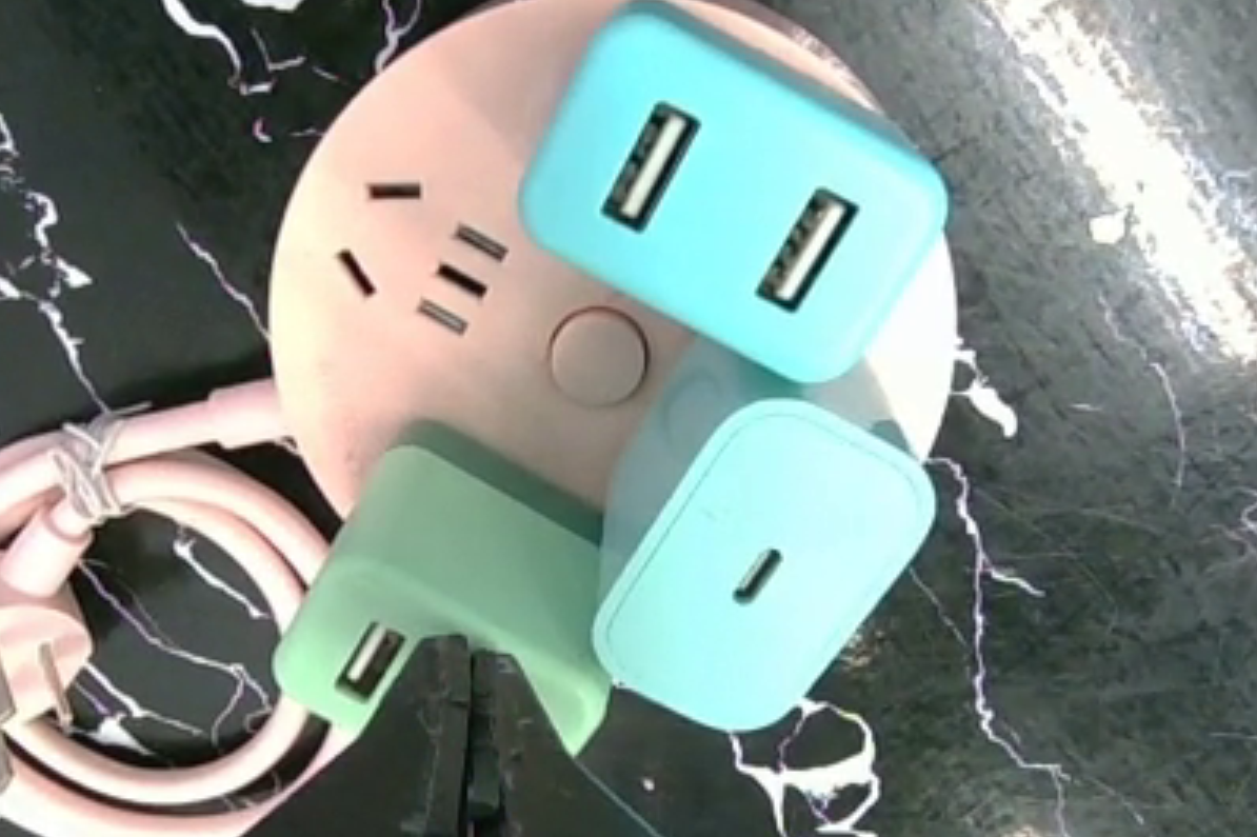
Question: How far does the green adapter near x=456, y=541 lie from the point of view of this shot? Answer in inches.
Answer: The camera is 6.4 in from the green adapter near x=456, y=541.

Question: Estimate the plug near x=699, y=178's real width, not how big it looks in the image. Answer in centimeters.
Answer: Best guess: 2.6 cm.

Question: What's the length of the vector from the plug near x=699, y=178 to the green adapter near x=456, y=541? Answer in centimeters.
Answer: Looks like 6.0 cm.

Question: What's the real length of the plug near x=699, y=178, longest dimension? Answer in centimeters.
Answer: Roughly 4.0 cm at its longest.

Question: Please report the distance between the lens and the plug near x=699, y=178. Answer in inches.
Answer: I'd estimate 4.9 in.

